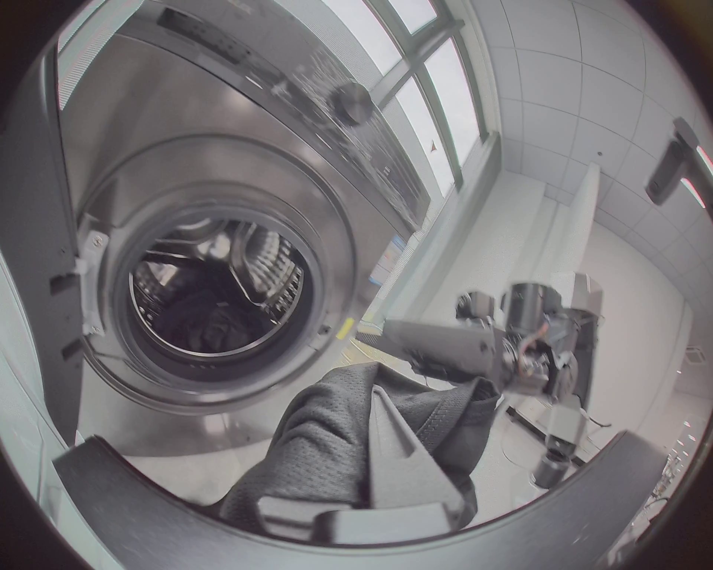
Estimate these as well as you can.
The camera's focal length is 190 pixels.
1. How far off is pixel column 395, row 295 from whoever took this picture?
196.4 centimeters
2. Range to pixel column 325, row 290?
33.9 centimeters
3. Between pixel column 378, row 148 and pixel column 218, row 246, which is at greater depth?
pixel column 218, row 246
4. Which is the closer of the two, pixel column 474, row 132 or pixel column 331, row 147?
pixel column 331, row 147
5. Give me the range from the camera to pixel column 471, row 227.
215.5 centimeters
